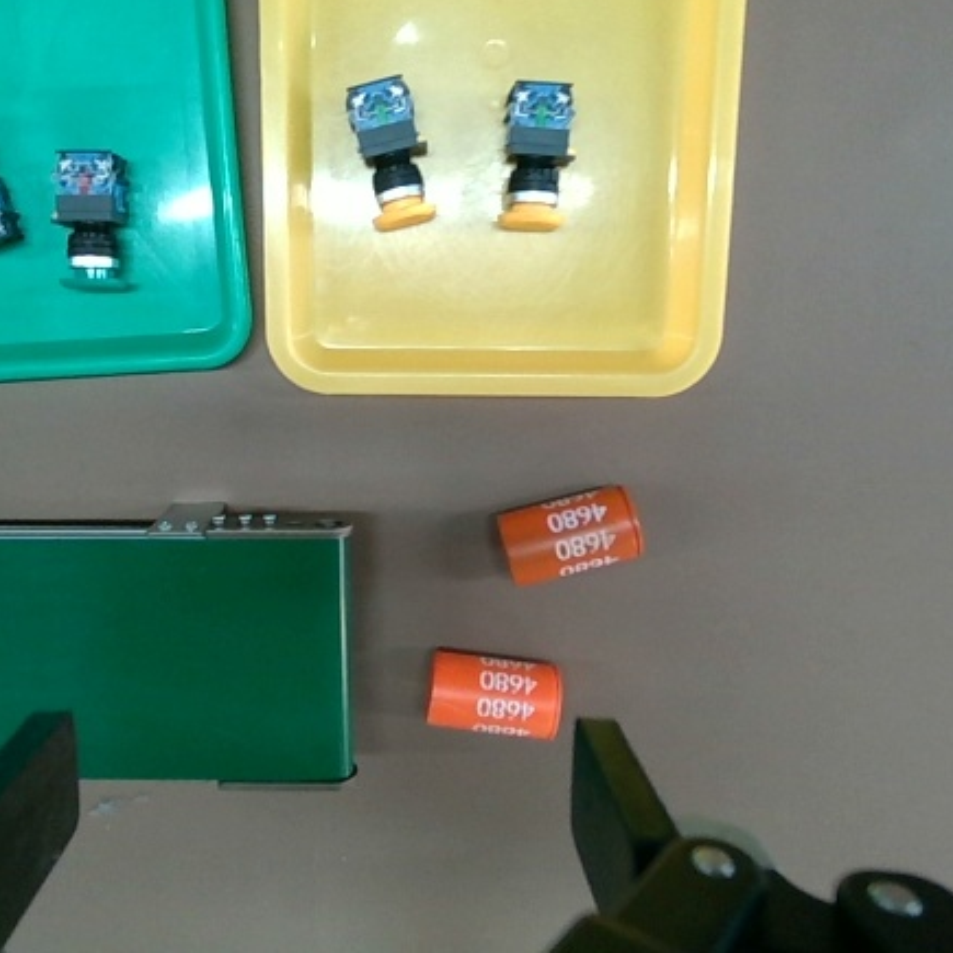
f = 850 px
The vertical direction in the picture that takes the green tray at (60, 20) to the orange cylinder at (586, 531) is down.
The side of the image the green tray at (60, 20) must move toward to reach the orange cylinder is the right.
